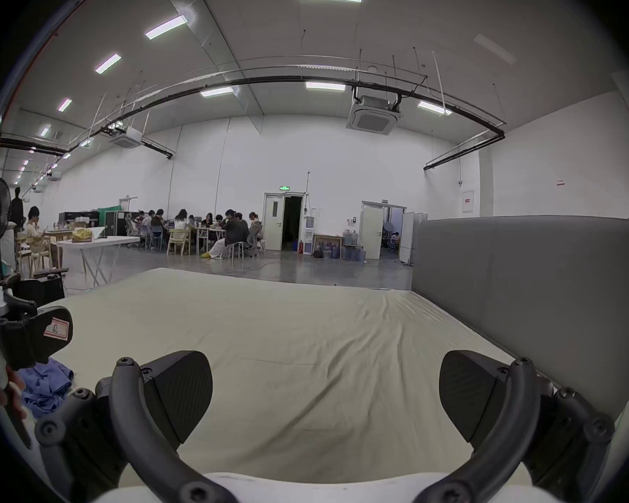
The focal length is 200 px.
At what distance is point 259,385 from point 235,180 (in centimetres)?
789.8

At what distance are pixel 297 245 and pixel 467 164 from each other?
768.4 cm

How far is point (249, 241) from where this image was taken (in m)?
5.46

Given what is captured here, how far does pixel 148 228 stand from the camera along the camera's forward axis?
4.74 metres

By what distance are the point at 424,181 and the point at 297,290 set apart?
7909mm

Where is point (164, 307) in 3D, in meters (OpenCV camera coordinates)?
(-0.658, 0.238, 0.714)

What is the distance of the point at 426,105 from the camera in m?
4.74

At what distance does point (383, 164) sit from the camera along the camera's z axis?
699.4 centimetres

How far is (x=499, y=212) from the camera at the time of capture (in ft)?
17.42

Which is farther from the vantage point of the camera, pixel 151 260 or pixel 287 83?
pixel 287 83

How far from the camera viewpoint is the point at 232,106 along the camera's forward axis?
233.26 inches

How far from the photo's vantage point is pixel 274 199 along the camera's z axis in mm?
7230

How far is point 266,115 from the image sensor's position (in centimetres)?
676.9

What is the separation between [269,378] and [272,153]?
7.80 m

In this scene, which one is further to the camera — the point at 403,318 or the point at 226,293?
the point at 226,293

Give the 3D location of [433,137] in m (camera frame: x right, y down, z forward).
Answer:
(4.862, -4.814, 6.724)

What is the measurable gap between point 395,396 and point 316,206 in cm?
712.9

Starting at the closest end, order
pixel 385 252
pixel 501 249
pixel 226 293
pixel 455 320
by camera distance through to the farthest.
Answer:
pixel 501 249 < pixel 455 320 < pixel 226 293 < pixel 385 252

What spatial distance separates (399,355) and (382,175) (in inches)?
298.86

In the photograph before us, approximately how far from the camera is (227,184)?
7118 mm

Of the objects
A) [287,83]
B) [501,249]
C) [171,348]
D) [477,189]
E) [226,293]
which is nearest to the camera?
[171,348]

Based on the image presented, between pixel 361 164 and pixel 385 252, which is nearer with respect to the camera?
pixel 361 164

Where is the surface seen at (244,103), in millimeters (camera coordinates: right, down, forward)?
(-2225, -4637, 5076)
